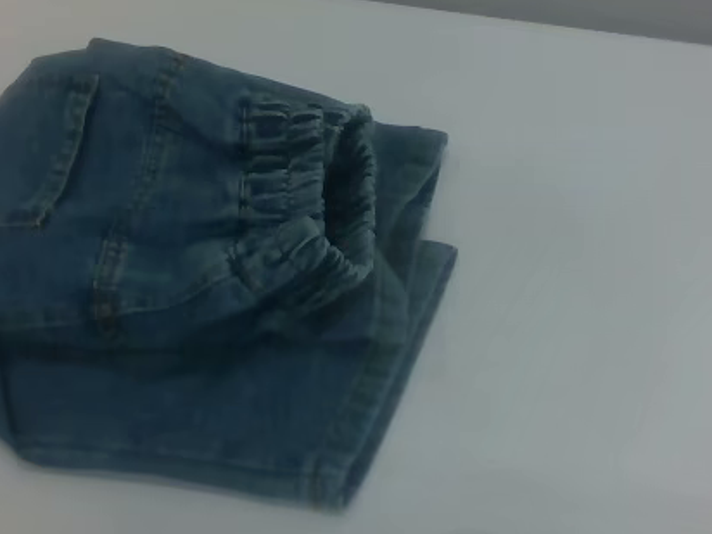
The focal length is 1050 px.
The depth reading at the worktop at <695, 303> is 587 mm.
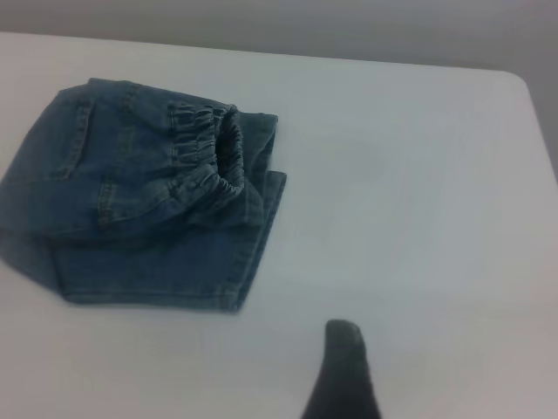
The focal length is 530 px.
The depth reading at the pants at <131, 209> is 512 mm.
